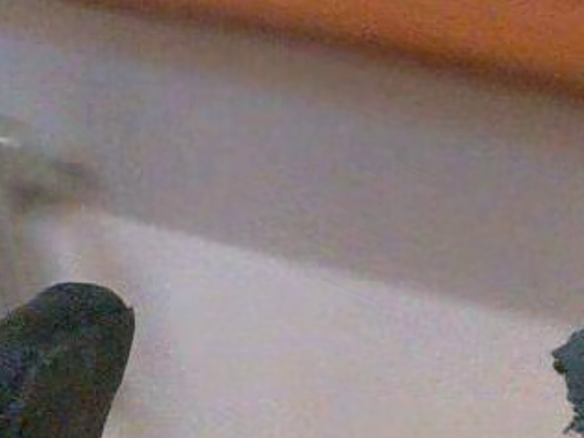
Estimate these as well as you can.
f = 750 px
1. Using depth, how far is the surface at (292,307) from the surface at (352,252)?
About 3 centimeters.
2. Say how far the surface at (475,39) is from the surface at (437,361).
About 10 centimeters.
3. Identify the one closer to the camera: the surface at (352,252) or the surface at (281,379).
The surface at (352,252).
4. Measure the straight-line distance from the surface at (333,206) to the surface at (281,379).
About 7 centimeters.
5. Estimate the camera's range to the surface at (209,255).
About 19 centimeters.
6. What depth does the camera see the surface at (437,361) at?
About 19 centimeters.
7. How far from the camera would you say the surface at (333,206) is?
About 16 centimeters.
